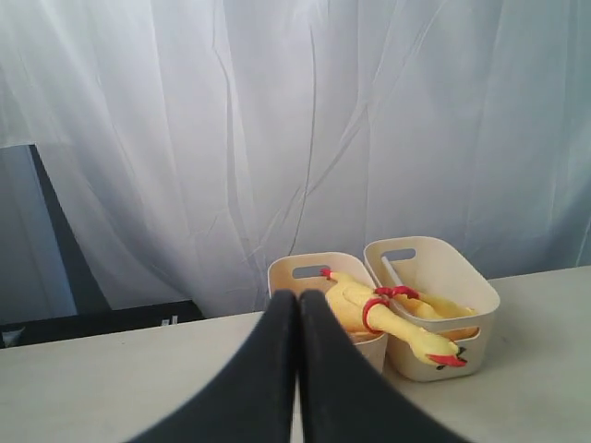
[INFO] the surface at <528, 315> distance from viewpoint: 91.9 cm
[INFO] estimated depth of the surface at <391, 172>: 100.2 cm
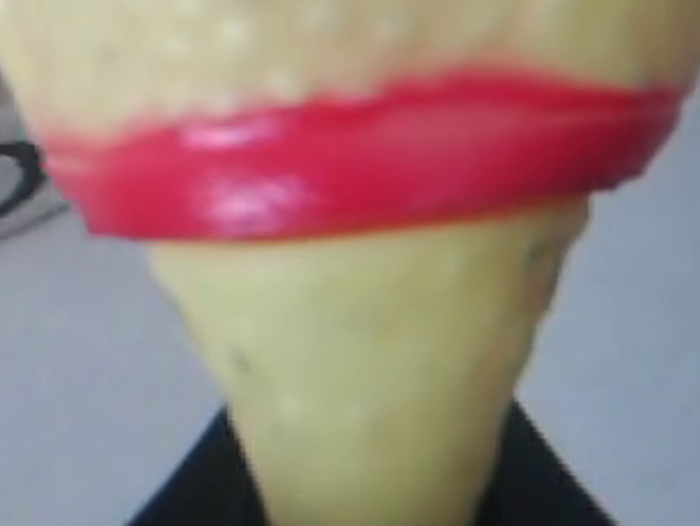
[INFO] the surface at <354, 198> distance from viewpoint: 7.8 cm
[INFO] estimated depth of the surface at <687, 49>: 8.5 cm
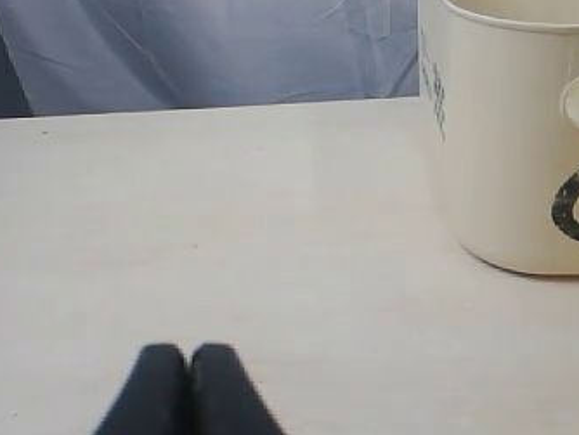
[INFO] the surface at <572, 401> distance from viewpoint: 40.2 cm
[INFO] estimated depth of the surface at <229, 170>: 59.9 cm
